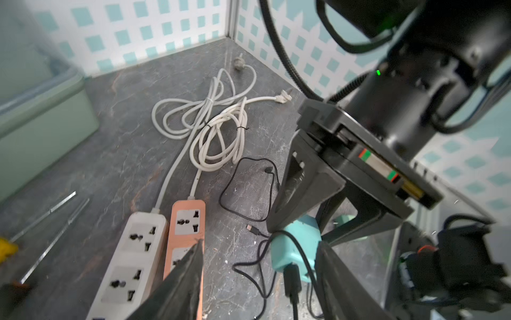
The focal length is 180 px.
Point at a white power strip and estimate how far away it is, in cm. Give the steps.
Pixel: (126, 283)
Edges: (110, 261), (153, 280)
Span in pixels = sqrt((153 - 110)^2 + (280 - 261)^2) = 47 px
Real span: about 5.5 cm
Depth = focal length * real span / span in pixels = 180 * 5.5 / 47 = 21.1 cm
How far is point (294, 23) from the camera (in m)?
0.535
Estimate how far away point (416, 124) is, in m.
0.111
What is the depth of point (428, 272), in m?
0.290
